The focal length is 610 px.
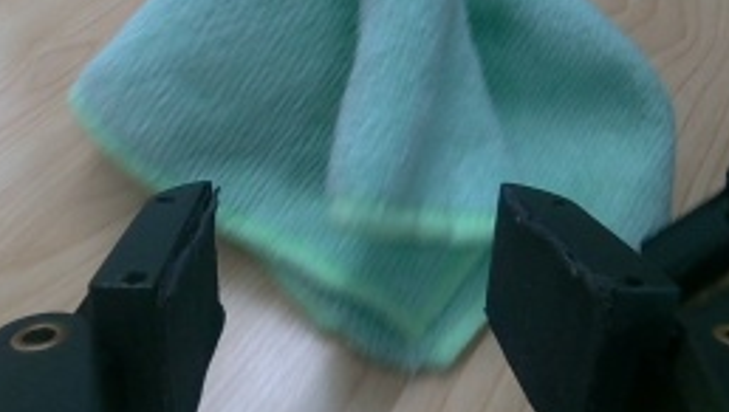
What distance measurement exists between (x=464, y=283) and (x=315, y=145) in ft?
0.186

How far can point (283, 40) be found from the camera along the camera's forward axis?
16.5 centimetres

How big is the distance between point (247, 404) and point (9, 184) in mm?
106

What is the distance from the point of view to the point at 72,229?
0.177 meters

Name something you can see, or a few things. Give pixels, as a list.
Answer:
- green cloth [396,125]

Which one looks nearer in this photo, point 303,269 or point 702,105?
point 303,269

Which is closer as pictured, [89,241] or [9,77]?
[89,241]

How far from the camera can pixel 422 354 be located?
162 mm

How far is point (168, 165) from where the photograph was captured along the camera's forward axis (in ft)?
0.558

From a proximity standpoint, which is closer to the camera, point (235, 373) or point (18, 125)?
point (235, 373)

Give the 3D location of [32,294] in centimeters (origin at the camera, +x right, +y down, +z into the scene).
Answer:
(-9.3, 2.5, 16.3)

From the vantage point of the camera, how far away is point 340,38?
0.169m

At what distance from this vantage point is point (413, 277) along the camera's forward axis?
16.2cm

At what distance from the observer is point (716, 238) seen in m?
0.152

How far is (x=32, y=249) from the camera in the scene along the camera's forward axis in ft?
0.563

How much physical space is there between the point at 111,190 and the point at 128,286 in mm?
124

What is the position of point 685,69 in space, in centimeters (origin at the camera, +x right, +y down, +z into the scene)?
(11.8, -5.0, 23.9)

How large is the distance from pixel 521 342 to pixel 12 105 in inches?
7.44
